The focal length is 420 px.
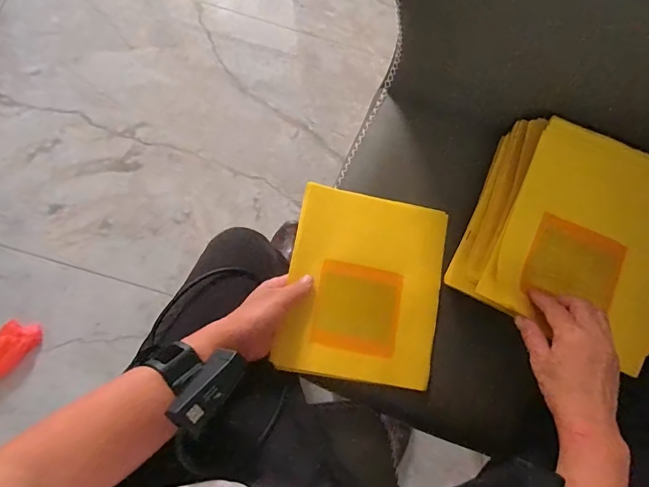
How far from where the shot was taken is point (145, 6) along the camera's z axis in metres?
1.132

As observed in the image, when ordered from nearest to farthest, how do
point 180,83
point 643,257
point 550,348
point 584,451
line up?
point 584,451 < point 550,348 < point 643,257 < point 180,83

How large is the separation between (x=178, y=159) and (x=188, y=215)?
147 millimetres

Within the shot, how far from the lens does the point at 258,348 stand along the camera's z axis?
0.455 m

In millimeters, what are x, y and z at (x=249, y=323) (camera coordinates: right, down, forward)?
(-76, 81, 430)

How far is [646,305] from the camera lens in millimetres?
458

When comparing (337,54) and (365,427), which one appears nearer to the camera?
(365,427)

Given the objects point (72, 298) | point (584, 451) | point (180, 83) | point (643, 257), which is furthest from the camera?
point (180, 83)

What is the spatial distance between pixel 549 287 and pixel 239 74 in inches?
37.14

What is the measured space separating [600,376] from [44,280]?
44.04 inches

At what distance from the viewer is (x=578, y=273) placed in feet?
1.539

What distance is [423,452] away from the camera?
903mm

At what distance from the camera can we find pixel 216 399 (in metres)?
0.357

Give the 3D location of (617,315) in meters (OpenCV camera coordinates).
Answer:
(0.330, 0.081, 0.461)

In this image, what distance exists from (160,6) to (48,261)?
72.5cm

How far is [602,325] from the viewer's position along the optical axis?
390 mm

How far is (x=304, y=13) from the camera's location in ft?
3.736

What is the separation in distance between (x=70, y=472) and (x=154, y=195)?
31.77 inches

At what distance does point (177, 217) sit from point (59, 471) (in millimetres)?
768

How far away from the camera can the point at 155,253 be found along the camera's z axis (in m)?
1.004

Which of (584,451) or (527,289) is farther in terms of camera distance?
(527,289)

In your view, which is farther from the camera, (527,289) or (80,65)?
(80,65)

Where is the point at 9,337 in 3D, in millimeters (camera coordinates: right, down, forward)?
(-666, 197, 919)
